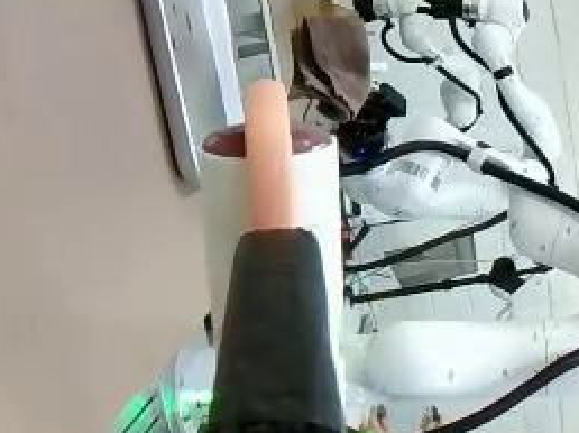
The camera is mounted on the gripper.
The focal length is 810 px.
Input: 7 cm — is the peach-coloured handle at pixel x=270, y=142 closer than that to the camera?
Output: no
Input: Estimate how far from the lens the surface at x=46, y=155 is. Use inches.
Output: 23.8 in
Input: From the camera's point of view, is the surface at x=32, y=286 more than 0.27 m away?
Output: yes
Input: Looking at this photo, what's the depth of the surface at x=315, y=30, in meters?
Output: 1.066 m
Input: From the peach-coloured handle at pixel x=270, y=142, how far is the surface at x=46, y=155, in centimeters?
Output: 46.9 cm
